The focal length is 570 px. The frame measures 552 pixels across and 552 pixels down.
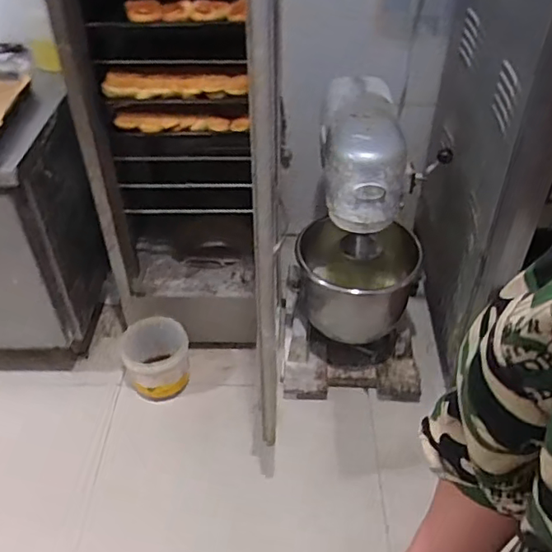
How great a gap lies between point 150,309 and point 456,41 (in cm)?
116.8

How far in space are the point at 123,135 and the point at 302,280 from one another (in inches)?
23.90

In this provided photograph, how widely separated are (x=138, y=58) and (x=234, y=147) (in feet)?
1.05

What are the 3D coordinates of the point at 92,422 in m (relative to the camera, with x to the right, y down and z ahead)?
(-0.550, 0.439, 1.713)

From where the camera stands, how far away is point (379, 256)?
1.58 m

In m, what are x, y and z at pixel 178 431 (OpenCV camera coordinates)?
(-0.291, 0.463, 1.699)

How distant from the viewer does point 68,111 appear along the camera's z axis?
1468 mm

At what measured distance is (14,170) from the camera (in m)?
1.32

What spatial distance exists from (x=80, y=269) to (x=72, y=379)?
1.221 ft

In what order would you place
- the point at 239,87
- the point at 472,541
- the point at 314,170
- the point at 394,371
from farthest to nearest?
1. the point at 314,170
2. the point at 394,371
3. the point at 239,87
4. the point at 472,541

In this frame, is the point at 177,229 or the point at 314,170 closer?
the point at 177,229

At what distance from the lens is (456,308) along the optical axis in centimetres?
164.7

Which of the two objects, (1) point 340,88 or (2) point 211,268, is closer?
(1) point 340,88

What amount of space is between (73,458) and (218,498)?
43.5 centimetres

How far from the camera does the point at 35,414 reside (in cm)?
174.2

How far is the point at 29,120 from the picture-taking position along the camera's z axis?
1463 millimetres

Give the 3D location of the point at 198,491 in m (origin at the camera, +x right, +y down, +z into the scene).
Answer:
(-0.217, 0.600, 1.588)

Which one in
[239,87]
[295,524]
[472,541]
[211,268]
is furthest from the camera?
[211,268]

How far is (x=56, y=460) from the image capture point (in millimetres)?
1629

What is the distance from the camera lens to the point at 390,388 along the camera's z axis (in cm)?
170.1

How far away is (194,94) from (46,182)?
47.4cm

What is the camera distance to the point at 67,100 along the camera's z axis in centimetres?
141.1

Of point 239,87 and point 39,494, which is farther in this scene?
point 39,494
